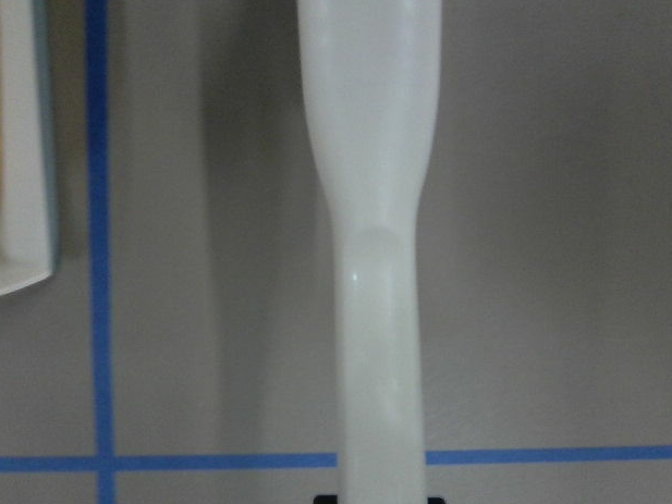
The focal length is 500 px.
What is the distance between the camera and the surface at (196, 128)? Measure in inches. About 9.9 inches from the camera.
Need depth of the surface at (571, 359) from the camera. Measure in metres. Roughly 0.308 metres from the viewpoint.
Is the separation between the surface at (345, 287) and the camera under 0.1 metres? nope
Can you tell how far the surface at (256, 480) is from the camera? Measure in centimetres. I'd say 30.3 centimetres.
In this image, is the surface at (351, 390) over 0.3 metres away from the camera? nope
